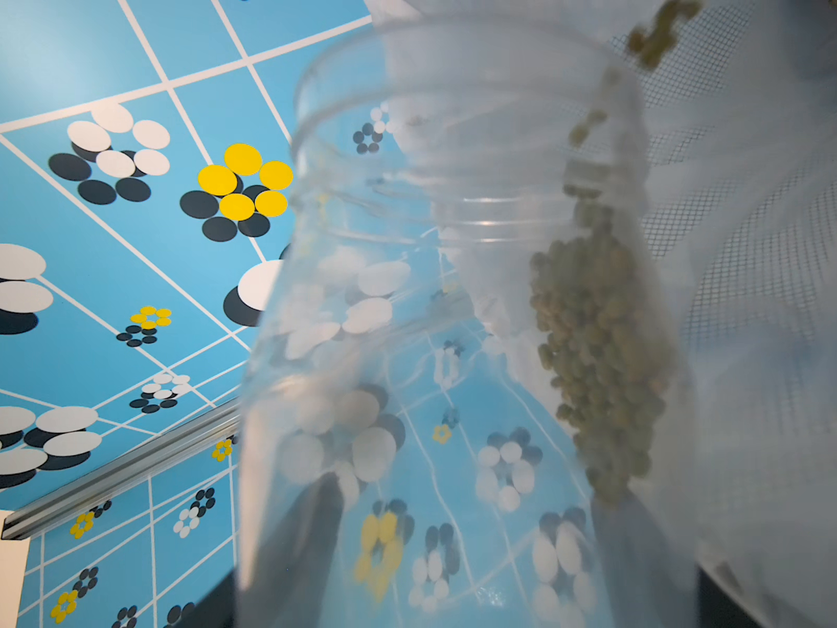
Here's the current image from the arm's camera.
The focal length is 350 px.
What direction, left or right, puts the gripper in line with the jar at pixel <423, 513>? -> Left
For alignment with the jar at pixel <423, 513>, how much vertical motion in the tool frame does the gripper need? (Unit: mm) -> Down: 13 millimeters
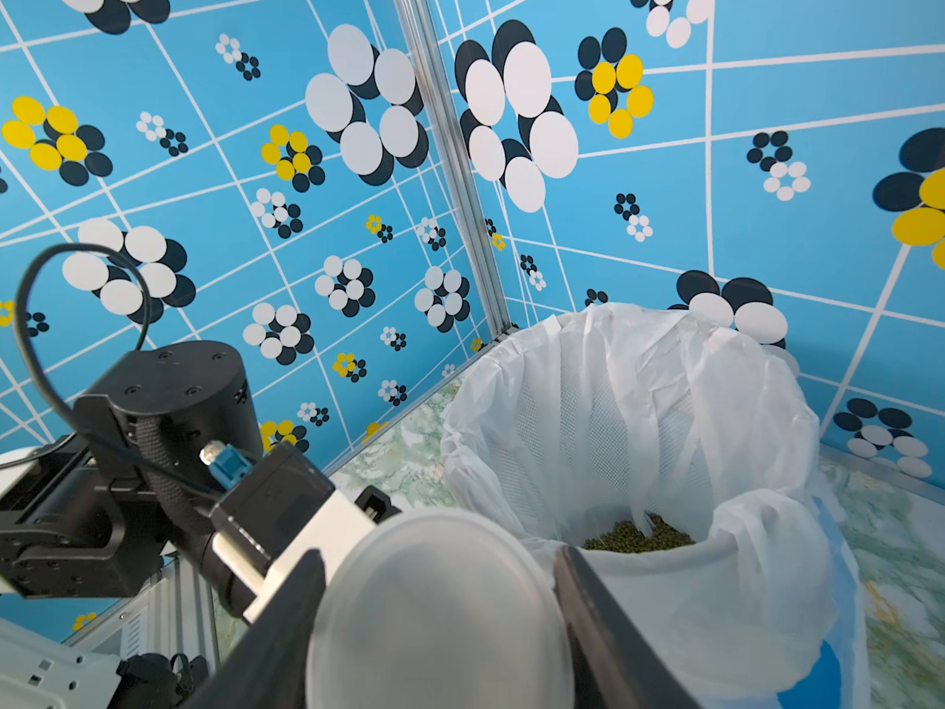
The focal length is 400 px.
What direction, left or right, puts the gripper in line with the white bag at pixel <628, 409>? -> Right
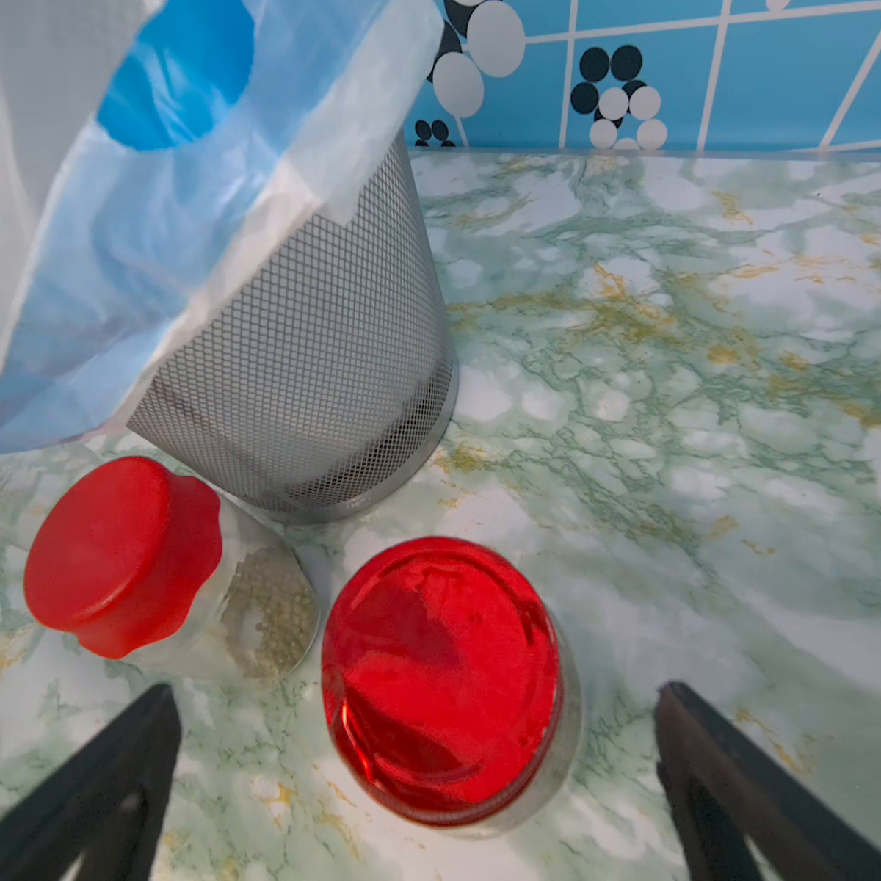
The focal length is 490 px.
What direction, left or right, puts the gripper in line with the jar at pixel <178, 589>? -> Left
